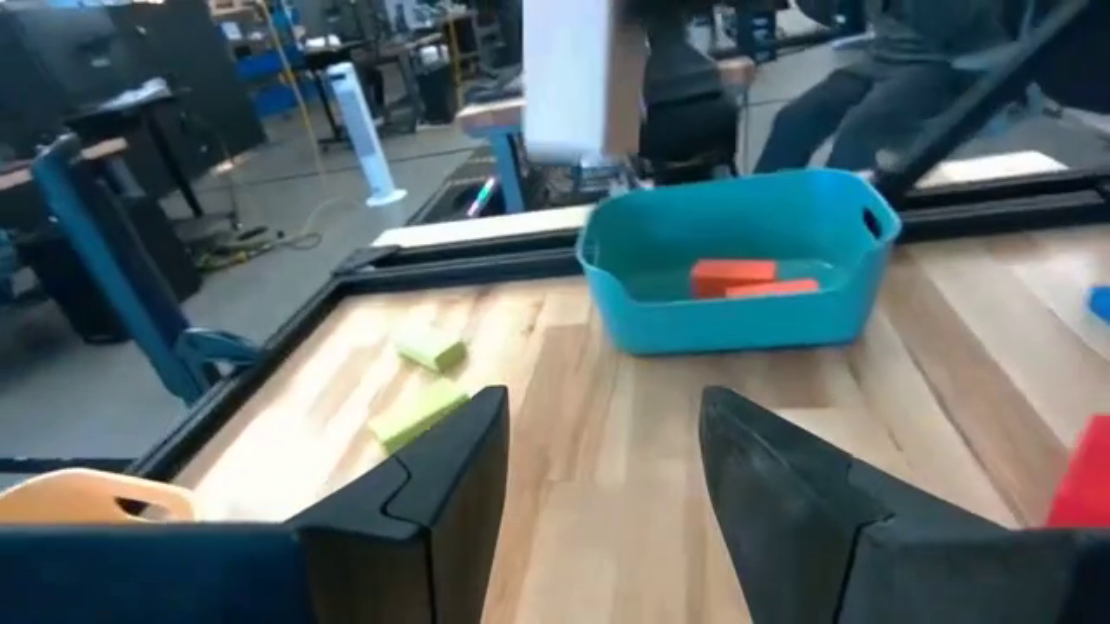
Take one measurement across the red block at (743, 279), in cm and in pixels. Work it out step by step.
Actual size ≈ 6.0 cm
Edge pixels: (691, 279), (774, 279)
Apparent size = 774 − 691 = 83 px
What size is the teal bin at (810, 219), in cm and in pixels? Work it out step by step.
Actual size ≈ 18.2 cm
Edge pixels: (588, 279), (888, 249)
Apparent size = √((888 − 588)² + (279 − 249)²) = 301 px
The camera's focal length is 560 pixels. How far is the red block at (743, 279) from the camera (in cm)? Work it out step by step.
Distance = focal length × actual size / apparent size = 560 × 6.0 / 83 = 40.5 cm
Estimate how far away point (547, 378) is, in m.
0.411
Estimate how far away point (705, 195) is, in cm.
45.9
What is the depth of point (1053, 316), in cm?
36.0
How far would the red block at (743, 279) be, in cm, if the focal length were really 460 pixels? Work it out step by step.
Distance = focal length × actual size / apparent size = 460 × 6.0 / 83 = 33.3 cm
